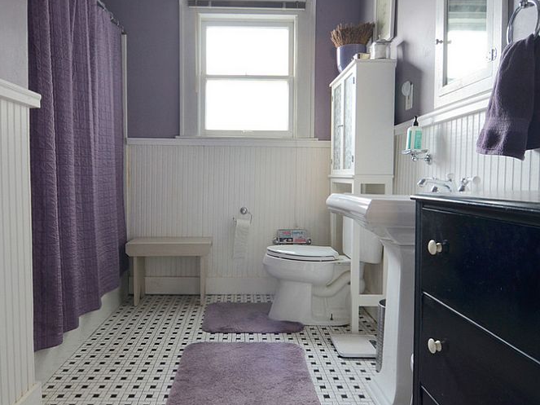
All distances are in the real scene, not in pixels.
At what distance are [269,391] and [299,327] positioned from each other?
77 cm

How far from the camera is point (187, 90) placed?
3.06 metres

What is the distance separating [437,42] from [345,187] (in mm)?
1240

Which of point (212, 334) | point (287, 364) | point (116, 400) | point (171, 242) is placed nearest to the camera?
point (116, 400)

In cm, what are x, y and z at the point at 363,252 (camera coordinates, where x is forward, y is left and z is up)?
(250, -57, -31)

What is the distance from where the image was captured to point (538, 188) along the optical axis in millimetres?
1296

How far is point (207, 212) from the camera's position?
3.12m

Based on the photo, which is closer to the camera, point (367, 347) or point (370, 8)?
point (367, 347)

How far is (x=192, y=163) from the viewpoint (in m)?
3.08

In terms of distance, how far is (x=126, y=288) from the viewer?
304 cm

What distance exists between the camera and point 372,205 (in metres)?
1.37

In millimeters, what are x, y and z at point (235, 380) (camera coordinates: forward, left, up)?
(1828, 160, -816)

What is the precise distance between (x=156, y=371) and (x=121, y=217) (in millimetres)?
1323

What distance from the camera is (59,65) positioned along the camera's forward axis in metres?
1.79

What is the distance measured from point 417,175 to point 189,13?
211 centimetres

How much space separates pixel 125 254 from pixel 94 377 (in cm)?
128

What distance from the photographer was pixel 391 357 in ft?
5.47

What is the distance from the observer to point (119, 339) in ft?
7.41

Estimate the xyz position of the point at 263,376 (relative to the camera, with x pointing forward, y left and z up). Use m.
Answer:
(1.89, 0.03, -0.81)

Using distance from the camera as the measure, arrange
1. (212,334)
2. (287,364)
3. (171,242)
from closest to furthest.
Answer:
(287,364) < (212,334) < (171,242)

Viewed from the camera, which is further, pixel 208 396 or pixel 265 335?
pixel 265 335

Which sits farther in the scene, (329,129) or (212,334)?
(329,129)

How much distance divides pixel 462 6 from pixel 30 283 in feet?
6.80
